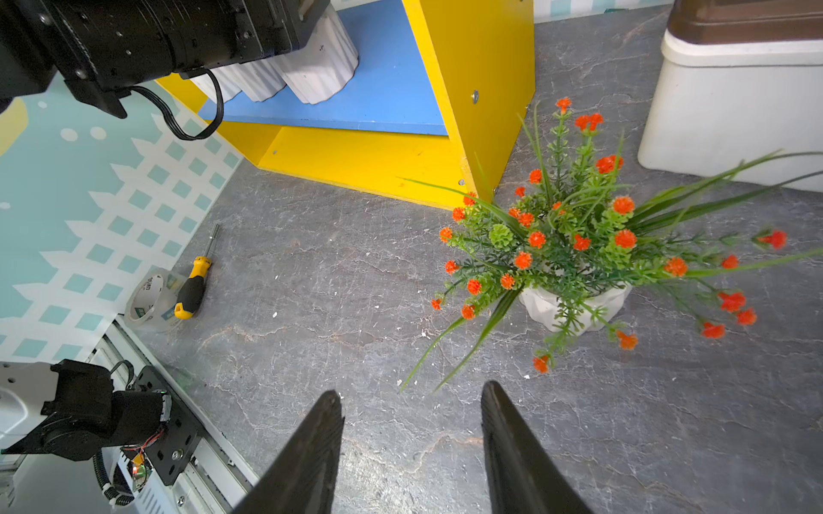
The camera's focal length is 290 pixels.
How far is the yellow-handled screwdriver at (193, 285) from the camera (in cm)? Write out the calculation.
Real size ≈ 17.6 cm
Edges: (182, 319), (213, 227)
Size in the image = √((213 - 182)² + (319 - 227)²) = 97 px
Depth = focal length · real size / size in the image = 290 · 17.6 / 97 = 52.6 cm
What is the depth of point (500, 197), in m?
0.361
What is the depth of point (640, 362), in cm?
24.3
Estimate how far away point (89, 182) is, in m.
0.534
